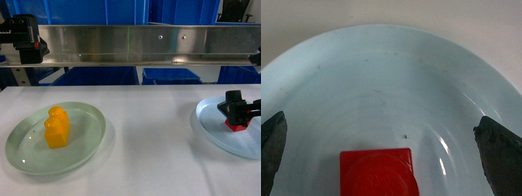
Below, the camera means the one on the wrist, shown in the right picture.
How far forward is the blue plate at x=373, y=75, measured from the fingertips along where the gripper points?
49 mm
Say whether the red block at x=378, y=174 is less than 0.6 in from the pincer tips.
no
